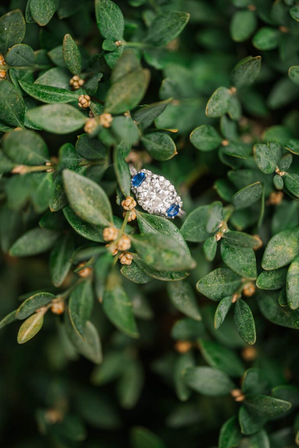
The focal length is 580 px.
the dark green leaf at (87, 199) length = 1.8 cm
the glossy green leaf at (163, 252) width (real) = 0.9 cm
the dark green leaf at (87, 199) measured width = 0.9 cm
